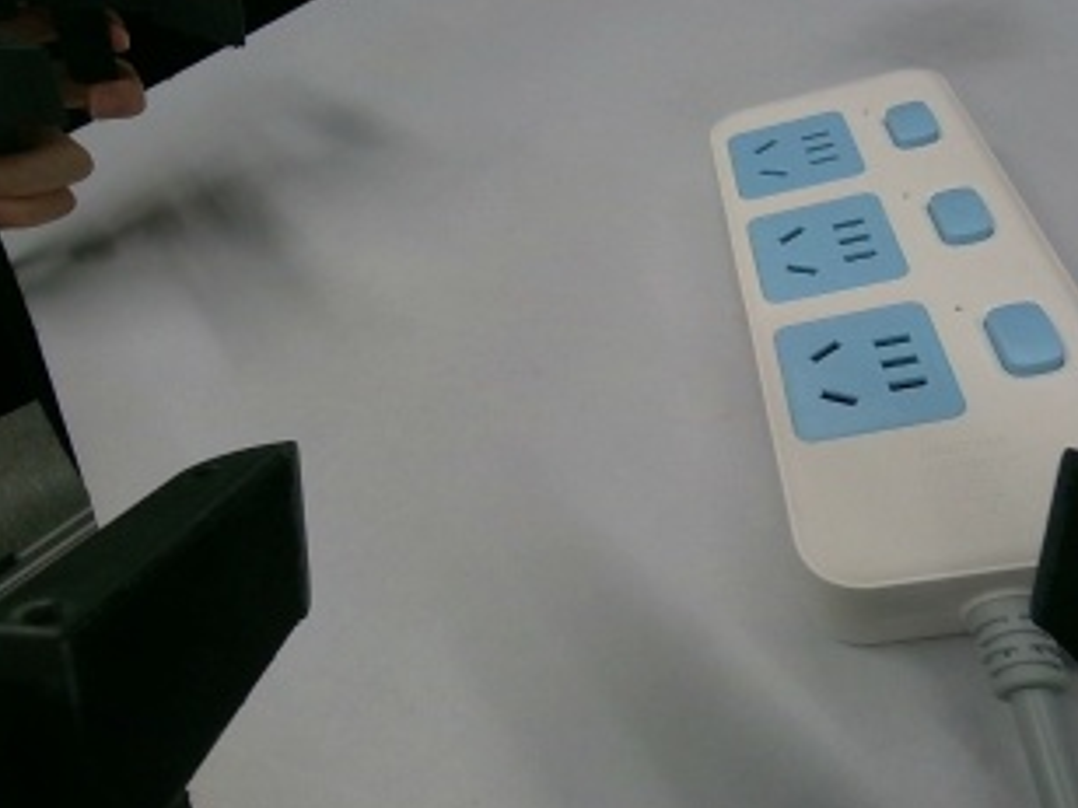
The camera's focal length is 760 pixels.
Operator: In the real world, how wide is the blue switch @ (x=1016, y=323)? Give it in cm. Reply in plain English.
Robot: It measures about 1.2 cm.
